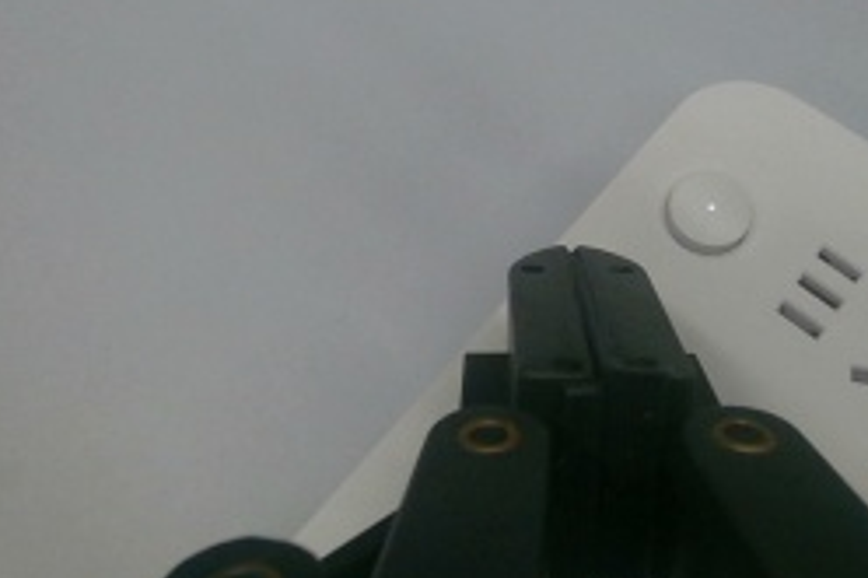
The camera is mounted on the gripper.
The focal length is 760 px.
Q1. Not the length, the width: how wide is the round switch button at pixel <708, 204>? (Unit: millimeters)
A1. Probably around 14 mm.

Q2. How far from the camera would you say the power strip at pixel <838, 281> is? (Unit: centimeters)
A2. I'd estimate 12.4 cm.

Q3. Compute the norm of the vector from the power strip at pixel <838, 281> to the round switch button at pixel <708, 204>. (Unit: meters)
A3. The distance is about 0.024 m.

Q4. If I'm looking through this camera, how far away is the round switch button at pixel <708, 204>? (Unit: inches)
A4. Roughly 5.0 in.

